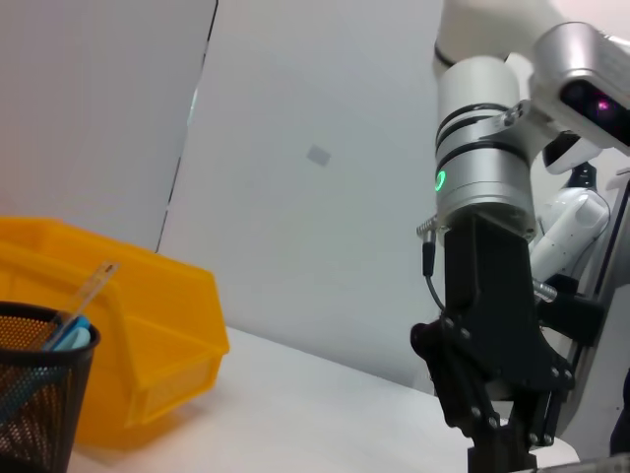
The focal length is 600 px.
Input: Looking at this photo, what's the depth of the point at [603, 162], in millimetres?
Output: 2113 millimetres
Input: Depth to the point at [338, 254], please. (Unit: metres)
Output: 0.820 metres
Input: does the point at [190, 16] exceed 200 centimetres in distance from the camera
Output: No
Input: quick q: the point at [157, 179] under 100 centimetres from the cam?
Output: Yes
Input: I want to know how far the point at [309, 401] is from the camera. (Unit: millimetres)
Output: 634 millimetres
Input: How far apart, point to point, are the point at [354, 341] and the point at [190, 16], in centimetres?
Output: 48.3 centimetres
